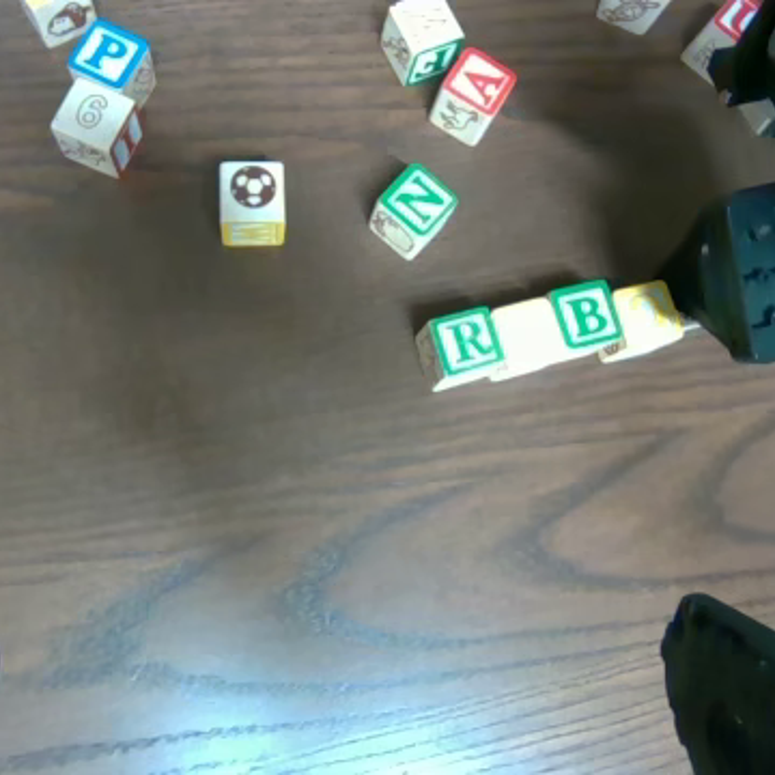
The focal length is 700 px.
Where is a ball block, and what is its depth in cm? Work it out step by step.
Position in the image: (95, 128)
Opposite edges: (58, 111), (137, 144)
Apparent span = sqrt((137 - 58)^2 + (144 - 111)^2) = 86 px
Real span ≈ 3.8 cm
Distance from the camera = focal length * real span / apparent span = 700 * 3.8 / 86 = 30.9 cm
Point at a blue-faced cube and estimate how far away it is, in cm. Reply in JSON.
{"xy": [110, 61], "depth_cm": 32.9}
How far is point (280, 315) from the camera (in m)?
0.346
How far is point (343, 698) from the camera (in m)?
0.315
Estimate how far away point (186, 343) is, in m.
0.339
